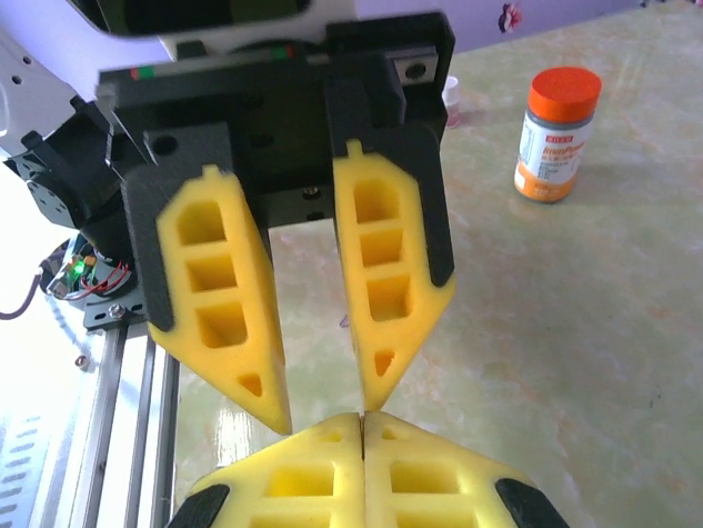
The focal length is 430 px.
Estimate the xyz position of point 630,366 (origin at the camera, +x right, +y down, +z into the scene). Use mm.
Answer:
(197, 72, 301)

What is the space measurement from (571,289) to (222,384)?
32.3 centimetres

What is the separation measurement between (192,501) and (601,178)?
1.499 feet

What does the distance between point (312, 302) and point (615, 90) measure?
0.430 meters

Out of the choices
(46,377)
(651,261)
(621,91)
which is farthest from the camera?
(621,91)

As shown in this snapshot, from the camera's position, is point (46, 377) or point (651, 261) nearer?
point (651, 261)

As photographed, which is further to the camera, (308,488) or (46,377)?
(46,377)

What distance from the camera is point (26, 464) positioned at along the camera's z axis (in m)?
0.327

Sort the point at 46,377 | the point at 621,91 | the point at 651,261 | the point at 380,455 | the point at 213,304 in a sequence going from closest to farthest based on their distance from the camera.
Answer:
the point at 380,455, the point at 213,304, the point at 651,261, the point at 46,377, the point at 621,91

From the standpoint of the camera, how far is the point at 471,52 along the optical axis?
0.595 meters

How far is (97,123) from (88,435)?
0.811 ft

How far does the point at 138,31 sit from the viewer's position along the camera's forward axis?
9.5 cm

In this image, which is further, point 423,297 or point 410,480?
point 423,297

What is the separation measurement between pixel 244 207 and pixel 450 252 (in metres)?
0.050

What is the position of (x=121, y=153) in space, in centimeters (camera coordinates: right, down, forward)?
(-6.8, -3.2, 12.7)

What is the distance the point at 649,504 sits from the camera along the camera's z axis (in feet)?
0.823

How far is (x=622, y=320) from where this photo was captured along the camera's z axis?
32.3cm

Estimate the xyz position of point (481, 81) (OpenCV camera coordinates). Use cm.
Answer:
(16.5, -23.2, 54.8)

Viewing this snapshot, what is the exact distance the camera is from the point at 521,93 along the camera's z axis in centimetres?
51.9

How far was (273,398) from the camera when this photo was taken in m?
0.098

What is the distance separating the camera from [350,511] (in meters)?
0.058

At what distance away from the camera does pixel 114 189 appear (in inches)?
14.48

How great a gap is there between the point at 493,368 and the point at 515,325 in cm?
4.2
